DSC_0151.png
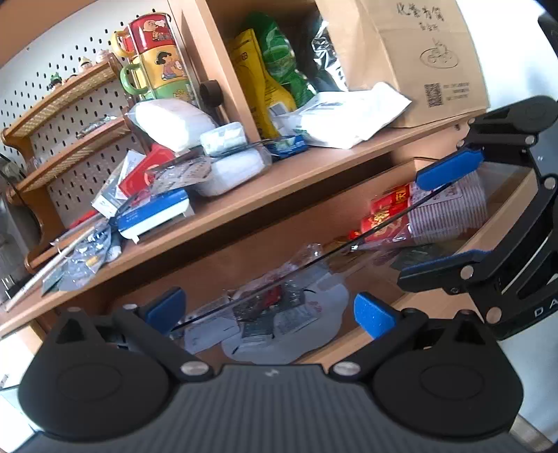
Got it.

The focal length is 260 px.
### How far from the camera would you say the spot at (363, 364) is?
approx. 60 mm

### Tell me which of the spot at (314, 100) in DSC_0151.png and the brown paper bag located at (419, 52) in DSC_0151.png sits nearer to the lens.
the brown paper bag located at (419, 52) in DSC_0151.png

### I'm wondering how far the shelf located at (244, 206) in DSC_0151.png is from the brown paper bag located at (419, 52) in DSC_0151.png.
approx. 309 mm

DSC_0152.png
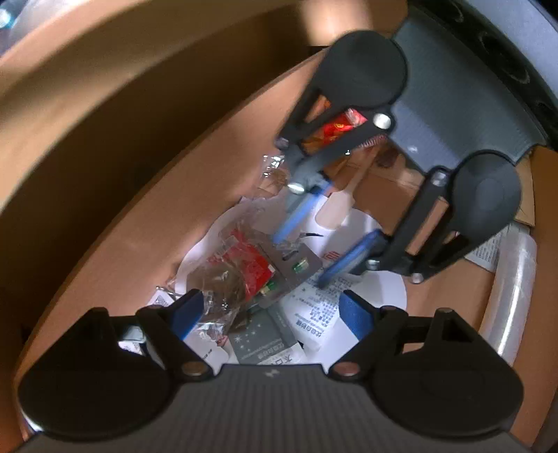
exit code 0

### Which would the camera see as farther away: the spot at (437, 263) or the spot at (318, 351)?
the spot at (318, 351)

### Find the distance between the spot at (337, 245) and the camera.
approx. 226 mm

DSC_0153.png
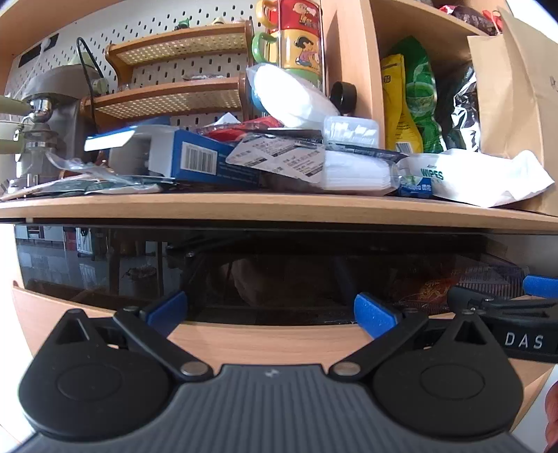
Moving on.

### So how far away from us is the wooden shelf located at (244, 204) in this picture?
approx. 134 mm

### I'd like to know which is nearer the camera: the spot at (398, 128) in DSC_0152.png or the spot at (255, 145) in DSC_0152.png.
the spot at (398, 128) in DSC_0152.png

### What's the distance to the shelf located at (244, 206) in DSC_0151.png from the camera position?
approx. 223 mm

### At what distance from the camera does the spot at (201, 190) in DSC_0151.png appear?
approx. 247 mm

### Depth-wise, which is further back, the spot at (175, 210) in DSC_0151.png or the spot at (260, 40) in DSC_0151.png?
the spot at (260, 40) in DSC_0151.png

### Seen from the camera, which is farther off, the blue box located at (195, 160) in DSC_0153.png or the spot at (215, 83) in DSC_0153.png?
the spot at (215, 83) in DSC_0153.png

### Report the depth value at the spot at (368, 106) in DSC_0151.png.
approx. 249 mm

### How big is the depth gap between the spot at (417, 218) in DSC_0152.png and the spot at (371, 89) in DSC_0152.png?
approx. 21 mm

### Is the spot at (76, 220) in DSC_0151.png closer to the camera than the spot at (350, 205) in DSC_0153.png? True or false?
false

